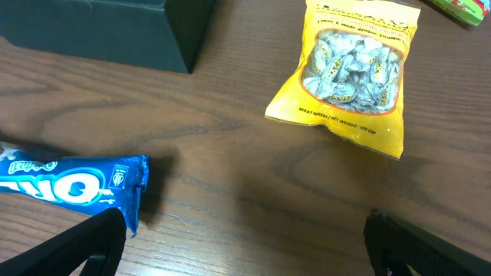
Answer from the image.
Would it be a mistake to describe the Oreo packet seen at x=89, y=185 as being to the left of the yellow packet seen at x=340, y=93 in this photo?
No
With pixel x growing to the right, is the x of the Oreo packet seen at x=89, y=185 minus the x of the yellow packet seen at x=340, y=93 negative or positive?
Negative
